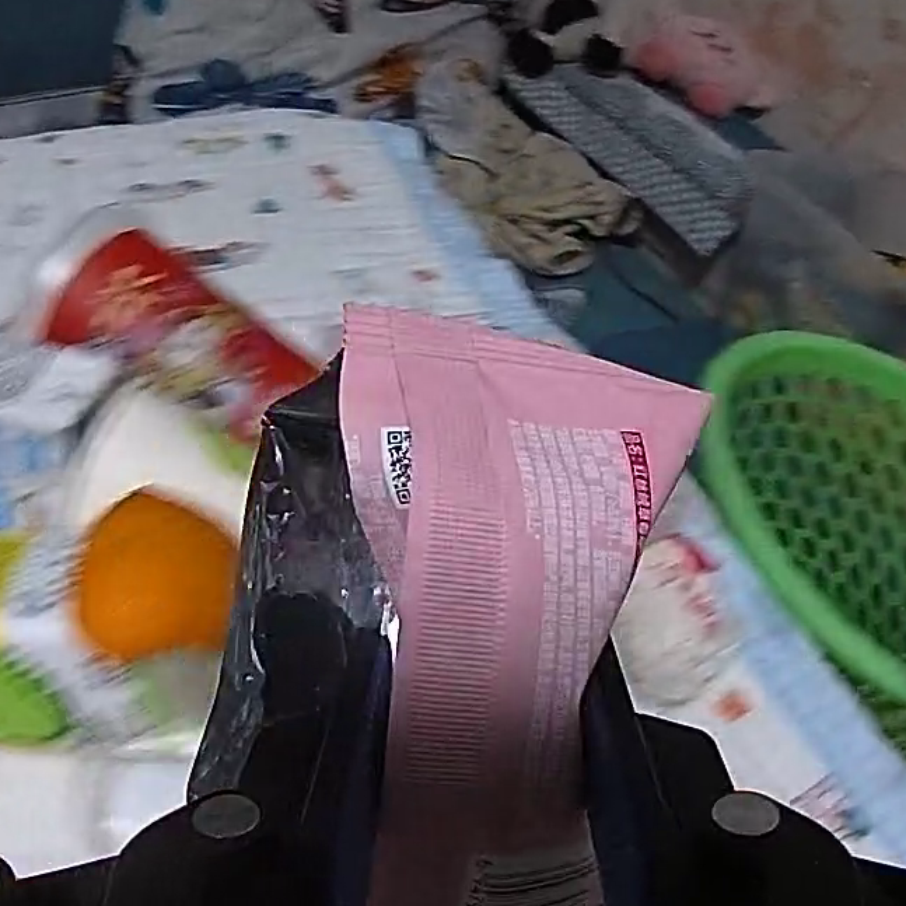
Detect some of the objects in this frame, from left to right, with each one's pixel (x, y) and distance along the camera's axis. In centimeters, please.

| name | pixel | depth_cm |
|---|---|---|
| orange fruit | [156, 576] | 18.8 |
| pink plush toy | [716, 70] | 116.9 |

